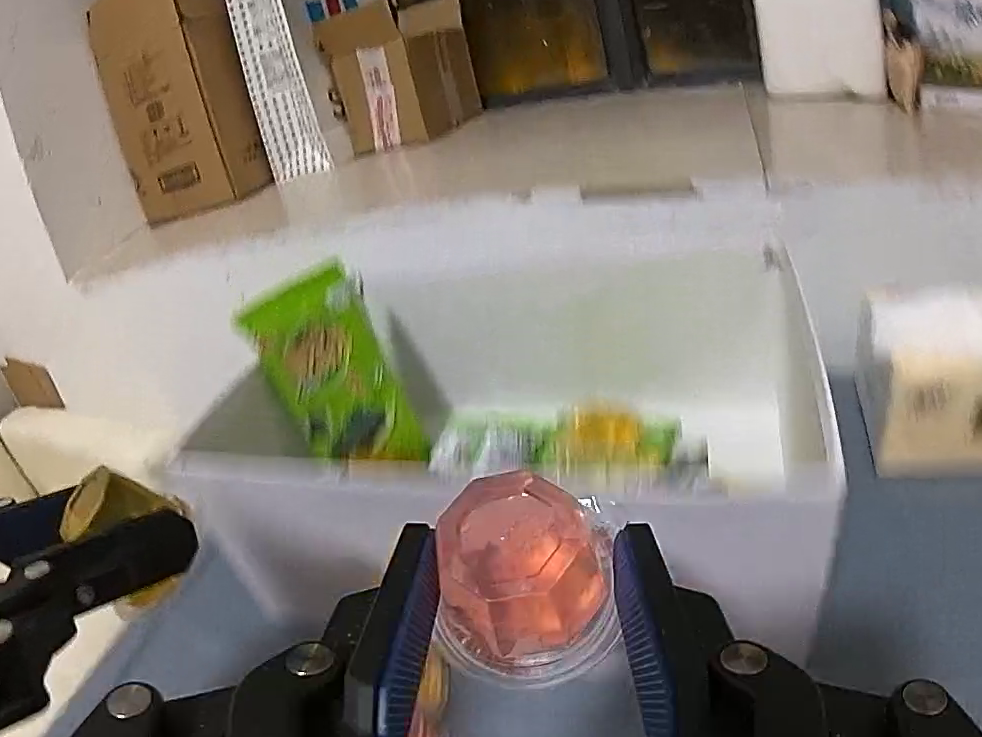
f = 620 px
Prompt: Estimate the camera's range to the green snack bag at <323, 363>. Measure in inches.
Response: Close to 13.5 in.

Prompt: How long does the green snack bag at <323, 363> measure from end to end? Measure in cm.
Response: Estimated 11.7 cm.

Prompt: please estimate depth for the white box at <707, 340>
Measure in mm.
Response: About 368 mm from the camera.

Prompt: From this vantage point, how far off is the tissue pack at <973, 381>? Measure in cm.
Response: 25.9 cm from the camera.

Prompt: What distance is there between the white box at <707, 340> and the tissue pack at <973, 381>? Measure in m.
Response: Close to 0.165 m.

